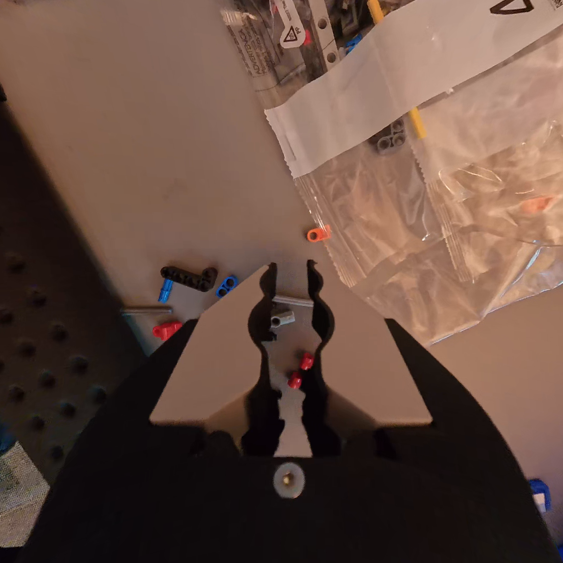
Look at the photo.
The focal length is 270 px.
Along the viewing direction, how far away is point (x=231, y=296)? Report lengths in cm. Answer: 10.6
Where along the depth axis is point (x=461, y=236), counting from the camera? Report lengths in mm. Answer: 153
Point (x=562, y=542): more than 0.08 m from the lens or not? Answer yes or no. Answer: Yes
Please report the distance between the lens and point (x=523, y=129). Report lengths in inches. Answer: 5.8
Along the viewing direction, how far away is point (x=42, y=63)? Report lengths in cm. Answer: 16.6
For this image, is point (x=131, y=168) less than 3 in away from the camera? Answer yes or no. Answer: No
